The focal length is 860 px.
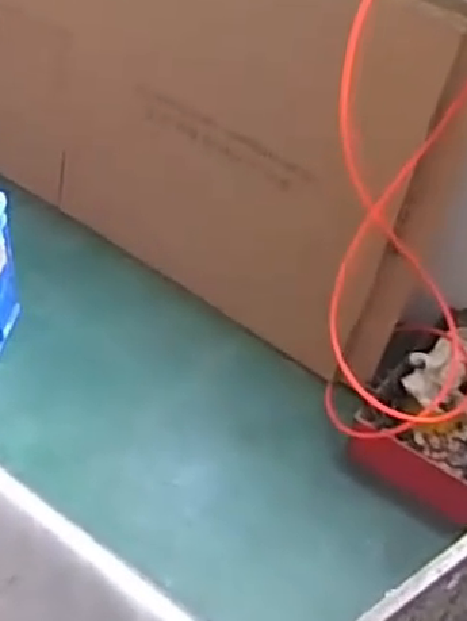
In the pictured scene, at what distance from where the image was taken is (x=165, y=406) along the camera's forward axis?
67.58 inches

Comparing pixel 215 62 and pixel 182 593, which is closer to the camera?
pixel 182 593

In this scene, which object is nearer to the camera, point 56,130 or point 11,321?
point 11,321

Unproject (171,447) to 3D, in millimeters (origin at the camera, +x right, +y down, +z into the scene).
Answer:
(-122, 268, 1673)

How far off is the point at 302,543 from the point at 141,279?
2.423 feet

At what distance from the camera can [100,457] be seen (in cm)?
166.3

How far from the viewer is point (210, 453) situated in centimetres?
165.6

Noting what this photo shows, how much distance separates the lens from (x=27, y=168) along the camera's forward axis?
2.079 metres

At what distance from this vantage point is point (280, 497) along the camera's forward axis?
1.584 meters

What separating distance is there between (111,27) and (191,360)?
707 mm

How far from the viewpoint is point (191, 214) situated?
1.910 m

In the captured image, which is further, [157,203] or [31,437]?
[157,203]

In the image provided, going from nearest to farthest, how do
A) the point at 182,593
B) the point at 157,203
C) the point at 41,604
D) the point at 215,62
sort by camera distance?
1. the point at 41,604
2. the point at 182,593
3. the point at 215,62
4. the point at 157,203

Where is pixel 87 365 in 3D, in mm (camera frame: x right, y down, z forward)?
(-304, 116, 1771)

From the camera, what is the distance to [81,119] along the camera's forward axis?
1962 millimetres

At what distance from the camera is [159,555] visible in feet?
5.136

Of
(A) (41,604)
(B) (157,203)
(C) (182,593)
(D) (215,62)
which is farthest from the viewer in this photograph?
(B) (157,203)

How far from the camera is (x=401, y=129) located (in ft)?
4.649

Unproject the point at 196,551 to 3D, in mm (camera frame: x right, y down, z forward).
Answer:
(-67, 444, 1561)

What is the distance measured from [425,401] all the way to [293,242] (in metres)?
0.414

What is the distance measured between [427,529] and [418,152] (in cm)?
63.4

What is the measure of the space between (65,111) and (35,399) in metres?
0.681

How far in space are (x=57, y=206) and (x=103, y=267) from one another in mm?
206
